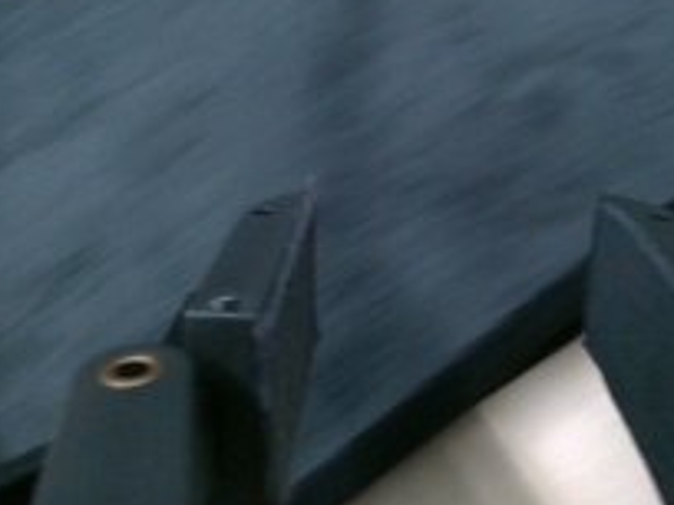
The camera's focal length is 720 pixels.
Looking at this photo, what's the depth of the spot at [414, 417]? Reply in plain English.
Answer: Estimated at 5.4 inches.
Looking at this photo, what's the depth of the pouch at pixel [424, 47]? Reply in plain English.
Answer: Estimated at 7.2 inches.
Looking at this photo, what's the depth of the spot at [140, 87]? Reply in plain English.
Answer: Estimated at 7.7 inches.
